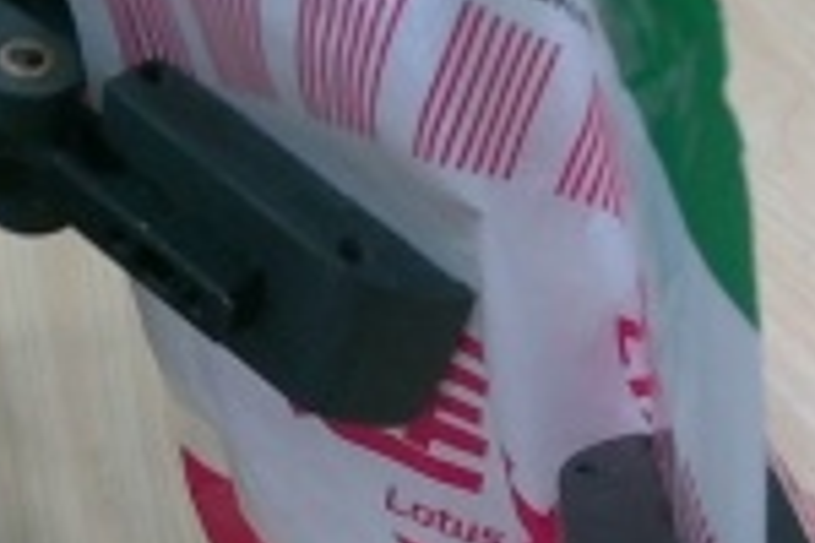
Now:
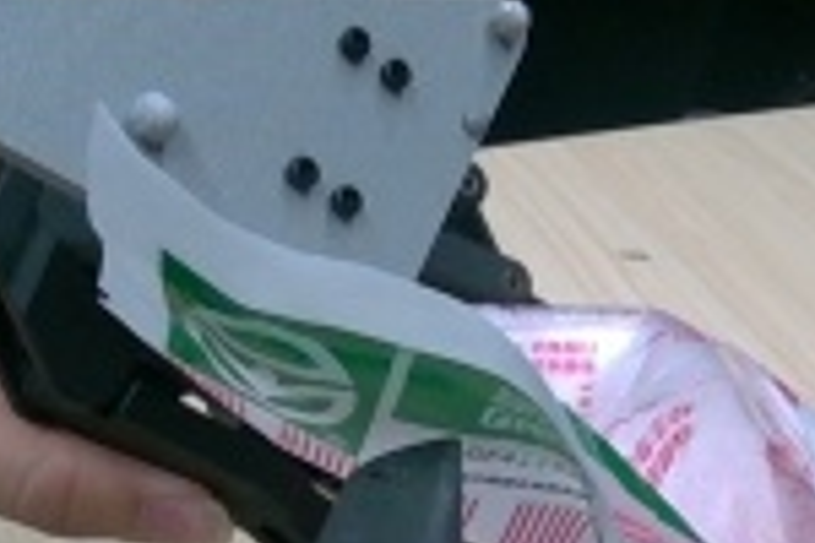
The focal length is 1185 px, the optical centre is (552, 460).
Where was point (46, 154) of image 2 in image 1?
out of view
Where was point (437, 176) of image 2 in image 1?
out of view
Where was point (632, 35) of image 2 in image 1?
out of view
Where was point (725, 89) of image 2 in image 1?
out of view
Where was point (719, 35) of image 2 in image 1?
out of view
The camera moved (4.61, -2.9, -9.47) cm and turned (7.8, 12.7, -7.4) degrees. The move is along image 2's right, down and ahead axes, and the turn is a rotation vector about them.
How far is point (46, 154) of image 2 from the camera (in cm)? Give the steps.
In image 1: out of view, so can't triangulate
Depth by eye ≈ 13.0 cm
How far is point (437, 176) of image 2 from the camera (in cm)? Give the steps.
In image 1: out of view, so can't triangulate
Depth by eye ≈ 16.6 cm
